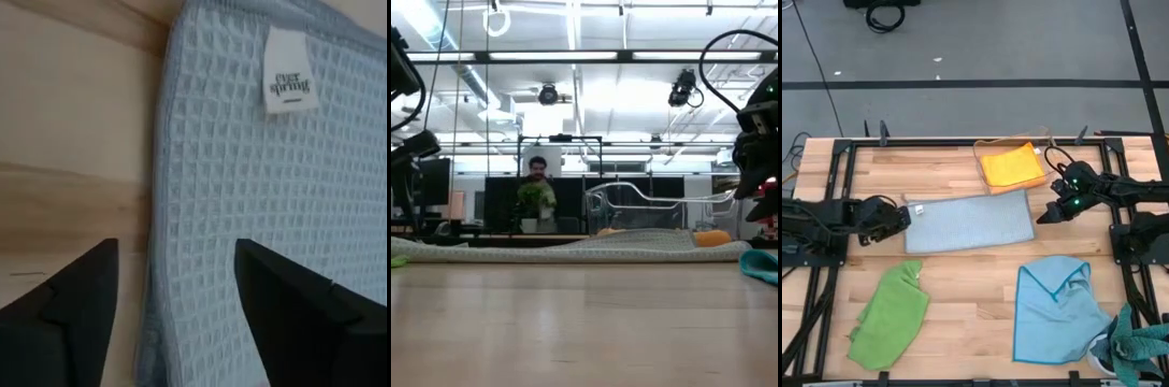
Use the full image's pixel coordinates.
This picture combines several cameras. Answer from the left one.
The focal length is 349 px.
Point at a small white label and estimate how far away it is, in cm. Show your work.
Location: (288, 71)
Endpoints: (279, 28), (292, 110)
Size in the image = sqrt((292 - 279)**2 + (110 - 28)**2) = 83 px
Real size ~ 3.5 cm
Distance from the camera = focal length * real size / size in the image = 349 * 3.5 / 83 = 14.7 cm
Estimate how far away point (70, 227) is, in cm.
12.1
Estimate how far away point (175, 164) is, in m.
0.132
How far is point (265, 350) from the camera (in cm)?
8.4
